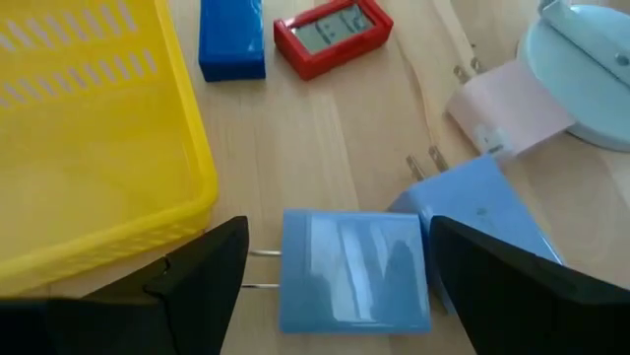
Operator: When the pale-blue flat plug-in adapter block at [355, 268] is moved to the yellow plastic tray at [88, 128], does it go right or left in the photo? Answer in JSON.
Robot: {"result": "left"}
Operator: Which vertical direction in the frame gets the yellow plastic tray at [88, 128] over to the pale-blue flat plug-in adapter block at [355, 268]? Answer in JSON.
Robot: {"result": "down"}
